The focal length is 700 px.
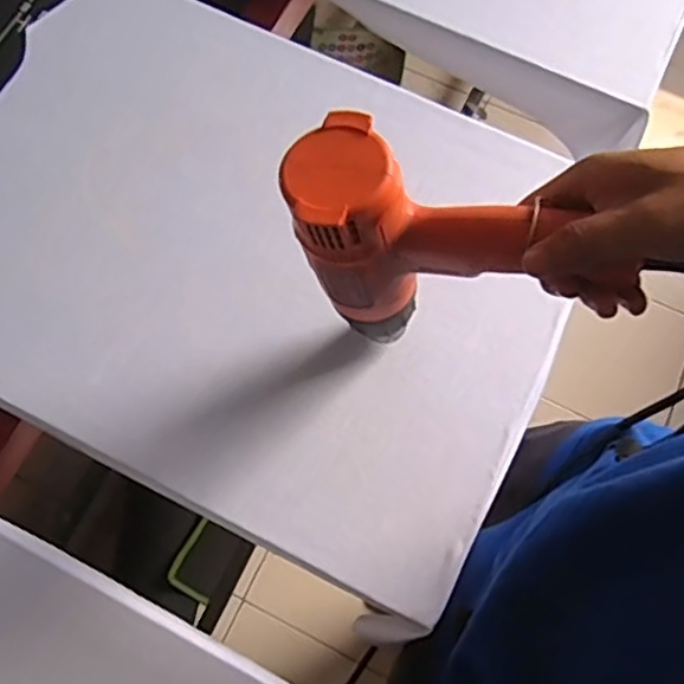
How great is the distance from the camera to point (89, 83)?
624 millimetres

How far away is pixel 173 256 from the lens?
58.4cm

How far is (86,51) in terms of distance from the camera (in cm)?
63.3

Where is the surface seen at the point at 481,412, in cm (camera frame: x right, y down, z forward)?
(10.7, 5.4, 55.3)

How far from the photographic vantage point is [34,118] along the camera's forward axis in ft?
1.999

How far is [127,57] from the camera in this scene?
0.634 meters

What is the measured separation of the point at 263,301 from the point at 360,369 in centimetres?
9.8

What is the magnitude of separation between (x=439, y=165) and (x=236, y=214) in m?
0.196

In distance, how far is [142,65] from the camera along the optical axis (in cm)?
63.5

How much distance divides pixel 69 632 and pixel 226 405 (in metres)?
0.193

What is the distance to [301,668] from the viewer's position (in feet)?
3.389

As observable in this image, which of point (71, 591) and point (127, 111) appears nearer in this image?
point (71, 591)

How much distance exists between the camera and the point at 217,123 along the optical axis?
0.629 m

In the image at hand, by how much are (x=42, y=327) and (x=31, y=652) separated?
24.0 cm

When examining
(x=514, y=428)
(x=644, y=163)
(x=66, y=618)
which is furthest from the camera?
(x=514, y=428)

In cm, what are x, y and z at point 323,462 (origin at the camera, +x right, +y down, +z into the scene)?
(-1.5, 9.1, 53.7)

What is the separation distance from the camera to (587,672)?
1.099 feet

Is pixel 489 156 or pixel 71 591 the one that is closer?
pixel 71 591

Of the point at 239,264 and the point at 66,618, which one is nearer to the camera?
the point at 66,618

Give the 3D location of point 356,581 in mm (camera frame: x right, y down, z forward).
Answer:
(10, 170, 508)

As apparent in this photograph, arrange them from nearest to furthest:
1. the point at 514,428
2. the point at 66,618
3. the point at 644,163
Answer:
the point at 644,163
the point at 66,618
the point at 514,428

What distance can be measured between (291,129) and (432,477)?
0.328m

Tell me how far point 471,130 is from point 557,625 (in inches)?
16.86
